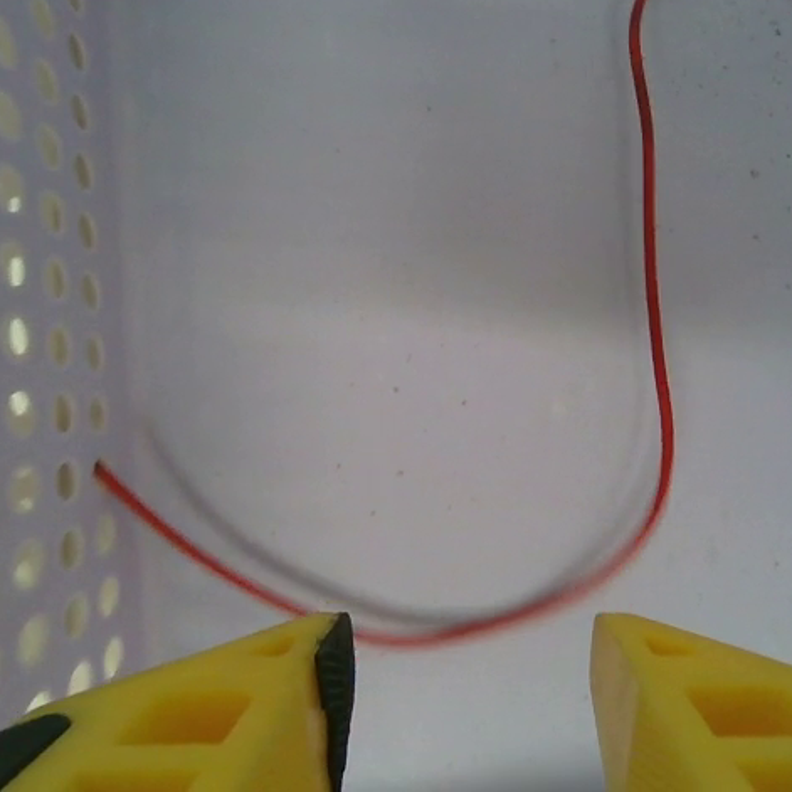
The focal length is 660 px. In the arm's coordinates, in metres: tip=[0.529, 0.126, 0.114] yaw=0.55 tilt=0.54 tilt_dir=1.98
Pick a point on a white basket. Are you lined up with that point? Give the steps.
White basket: at (357, 195)
Spot straight below the gripper: (441, 550)
Error right in the picture: about -0.025 m
Error up in the picture: about 0.100 m
Picture right, in the arm's axes = (cos(yaw), sin(yaw)) = (cos(0.55), sin(0.55)) = (0.853, 0.523)
Picture up, in the arm's axes = (-sin(yaw), cos(yaw)) = (-0.523, 0.853)
Move = error right * picture right + error up * picture up = -0.025 * (0.853, 0.523) + 0.100 * (-0.523, 0.853) = (-0.074, 0.072) m
Goal = tip + move = (0.529, 0.126) + (-0.074, 0.072) = (0.455, 0.198) m
Length of the move = sqrt((-0.074)^2 + 0.072^2) = 0.103 m
Lined up (within 0.02 m)? 0.103 >= 0.02, so no
